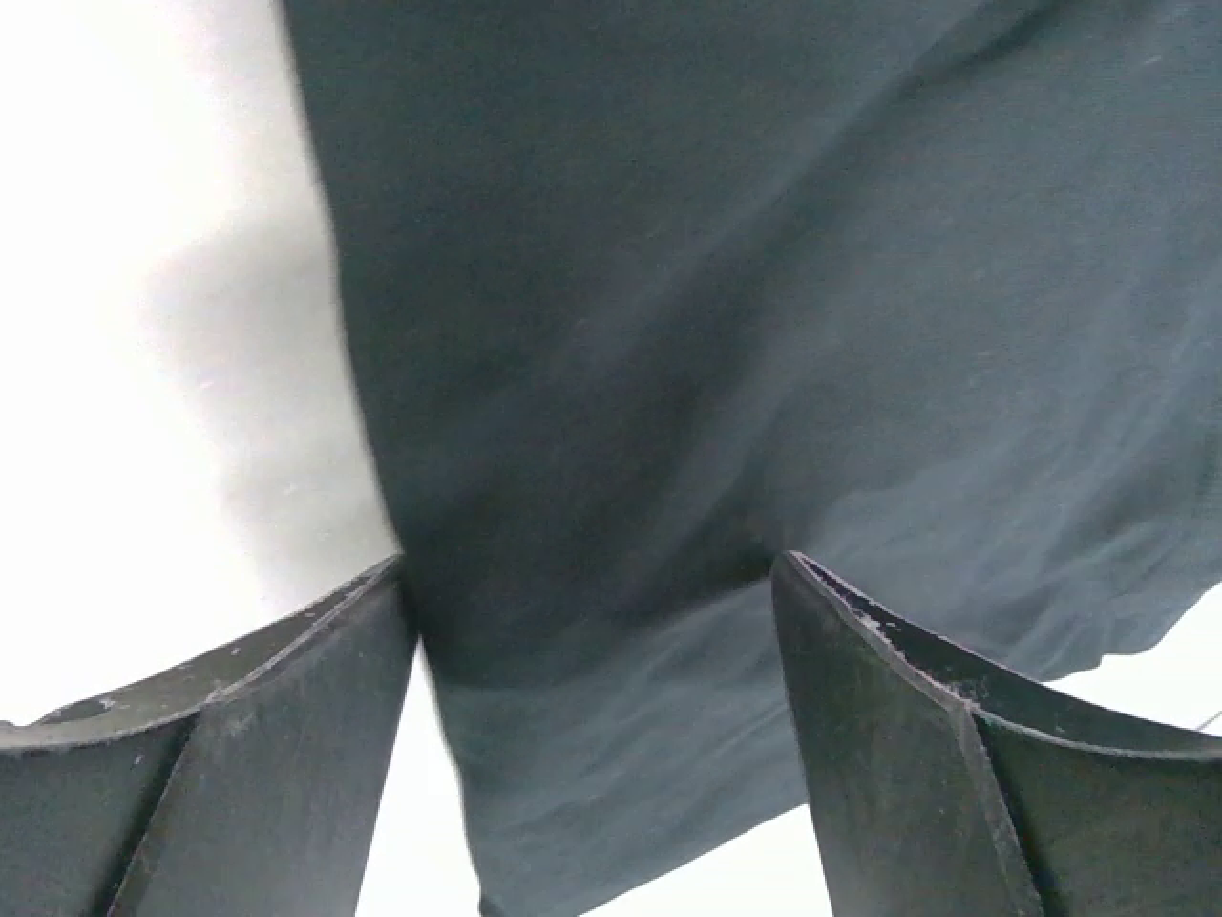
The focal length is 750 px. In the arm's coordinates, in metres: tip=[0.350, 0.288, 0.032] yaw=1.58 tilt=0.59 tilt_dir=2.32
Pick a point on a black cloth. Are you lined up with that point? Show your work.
Black cloth: at (722, 285)
Where the gripper would land: (592, 566)
Error right in the image ≈ 0.024 m
Error up in the image ≈ 0.055 m
Image right, in the arm's axes = (cos(yaw), sin(yaw)) = (cos(1.58), sin(1.58)) = (-0.009, 1.000)
Image up, in the arm's axes = (-sin(yaw), cos(yaw)) = (-1.000, -0.009)
Move = error right × image right + error up × image up = 0.024 × (-0.009, 1.000) + 0.055 × (-1.000, -0.009) = (-0.055, 0.024) m
New position = tip + move = (0.350, 0.288) + (-0.055, 0.024) = (0.295, 0.312) m
Length of the move = √((-0.055)² + 0.024²) = 0.060 m
Lined up (within 0.02 m)? 0.060 ≥ 0.02, so no
